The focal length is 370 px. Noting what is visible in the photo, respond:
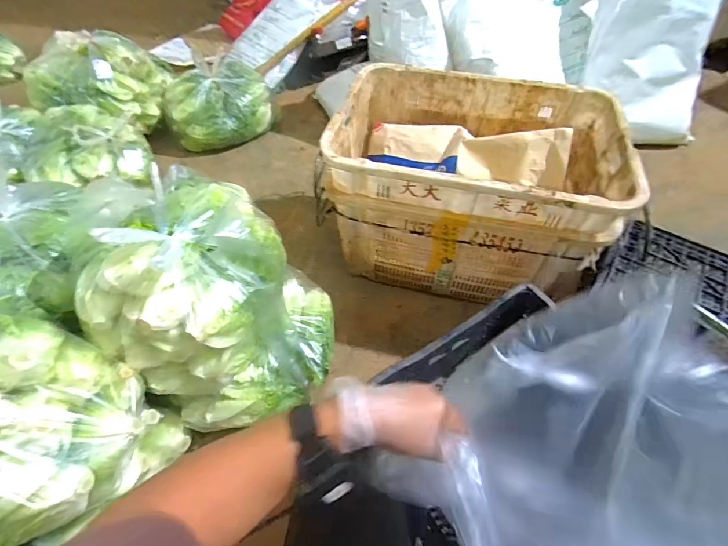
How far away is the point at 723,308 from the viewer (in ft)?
2.706

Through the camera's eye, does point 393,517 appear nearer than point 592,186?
Yes

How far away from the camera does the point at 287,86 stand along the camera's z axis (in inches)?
74.66

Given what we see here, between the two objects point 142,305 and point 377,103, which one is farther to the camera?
point 377,103

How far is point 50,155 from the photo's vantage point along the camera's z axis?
3.937 feet

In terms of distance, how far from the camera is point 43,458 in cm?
56.1

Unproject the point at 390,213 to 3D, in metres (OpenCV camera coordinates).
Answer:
(0.064, -0.141, 0.876)

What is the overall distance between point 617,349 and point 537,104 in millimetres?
897

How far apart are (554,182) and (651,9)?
98.5cm

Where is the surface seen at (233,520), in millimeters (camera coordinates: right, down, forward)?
(-114, 216, 322)

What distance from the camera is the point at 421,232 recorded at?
898 millimetres

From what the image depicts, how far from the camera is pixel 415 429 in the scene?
1.134 ft

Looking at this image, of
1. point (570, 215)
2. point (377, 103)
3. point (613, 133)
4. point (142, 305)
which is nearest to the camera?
point (142, 305)

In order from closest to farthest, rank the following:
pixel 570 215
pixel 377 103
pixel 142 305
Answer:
pixel 142 305, pixel 570 215, pixel 377 103

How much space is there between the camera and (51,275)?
29.12 inches

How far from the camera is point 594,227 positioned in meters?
0.761

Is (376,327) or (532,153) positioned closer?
(532,153)

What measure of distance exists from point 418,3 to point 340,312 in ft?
3.477

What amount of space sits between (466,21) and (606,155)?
0.712 m

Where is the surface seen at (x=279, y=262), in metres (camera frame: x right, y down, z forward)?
(-0.199, -0.025, 0.870)

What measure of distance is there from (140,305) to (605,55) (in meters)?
1.773

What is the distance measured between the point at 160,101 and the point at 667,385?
70.61 inches

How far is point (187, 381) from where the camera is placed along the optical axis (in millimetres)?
740
